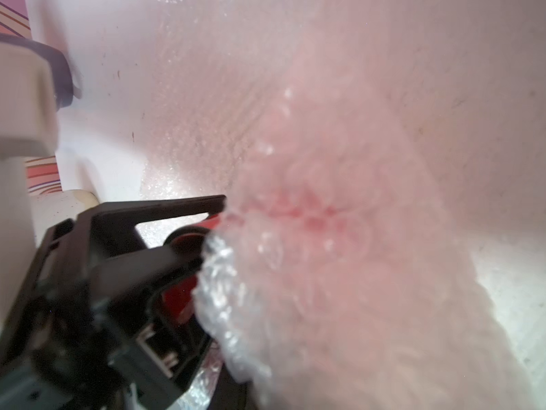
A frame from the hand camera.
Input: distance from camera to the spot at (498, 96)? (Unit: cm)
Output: Approximately 10.2 cm.
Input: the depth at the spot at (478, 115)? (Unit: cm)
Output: Approximately 10.7 cm.
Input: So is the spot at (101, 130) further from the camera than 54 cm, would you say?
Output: No.
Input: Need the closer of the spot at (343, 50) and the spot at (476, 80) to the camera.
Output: The spot at (476, 80).
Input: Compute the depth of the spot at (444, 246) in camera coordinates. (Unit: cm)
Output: Approximately 12.1 cm.
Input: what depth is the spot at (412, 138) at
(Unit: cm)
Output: Approximately 11.9 cm.
